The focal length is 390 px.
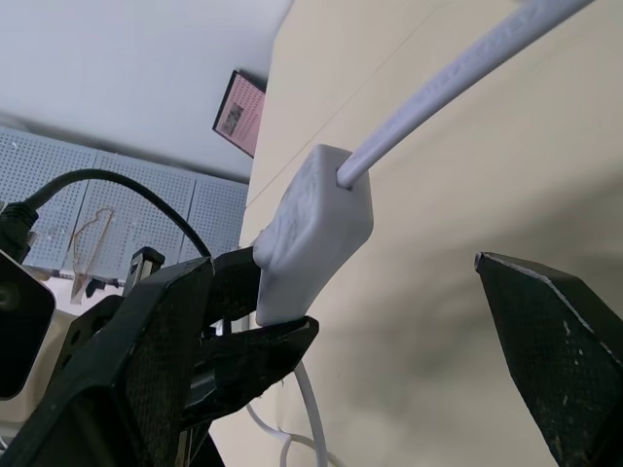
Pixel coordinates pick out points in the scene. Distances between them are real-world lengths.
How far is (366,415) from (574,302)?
17.8 cm

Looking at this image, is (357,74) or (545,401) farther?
(357,74)

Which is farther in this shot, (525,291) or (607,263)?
(607,263)

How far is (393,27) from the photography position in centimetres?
31.3

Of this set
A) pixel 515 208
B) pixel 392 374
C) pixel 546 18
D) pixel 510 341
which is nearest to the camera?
pixel 546 18

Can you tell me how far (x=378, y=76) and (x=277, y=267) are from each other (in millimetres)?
265

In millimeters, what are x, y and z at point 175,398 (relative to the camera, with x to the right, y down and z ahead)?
(-25, 32, 74)

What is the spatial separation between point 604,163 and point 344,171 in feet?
0.332

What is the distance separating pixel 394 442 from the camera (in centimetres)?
19.2

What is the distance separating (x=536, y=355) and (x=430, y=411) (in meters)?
0.115

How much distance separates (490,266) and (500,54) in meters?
0.052

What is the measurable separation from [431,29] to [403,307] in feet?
0.625

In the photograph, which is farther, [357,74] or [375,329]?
[357,74]

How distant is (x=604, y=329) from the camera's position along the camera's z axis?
0.061 m

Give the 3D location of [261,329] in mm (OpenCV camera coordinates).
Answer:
(-14, 30, 121)

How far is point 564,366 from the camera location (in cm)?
6.7

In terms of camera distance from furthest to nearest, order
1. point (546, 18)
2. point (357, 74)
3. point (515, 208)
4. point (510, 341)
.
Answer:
1. point (357, 74)
2. point (515, 208)
3. point (510, 341)
4. point (546, 18)

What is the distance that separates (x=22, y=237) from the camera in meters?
0.147

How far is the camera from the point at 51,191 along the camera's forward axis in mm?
168

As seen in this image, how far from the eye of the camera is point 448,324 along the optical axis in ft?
0.584

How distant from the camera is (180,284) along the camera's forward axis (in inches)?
3.07

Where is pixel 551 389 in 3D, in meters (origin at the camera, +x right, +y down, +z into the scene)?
(0.046, 0.029, 0.071)

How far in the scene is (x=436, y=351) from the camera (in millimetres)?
181
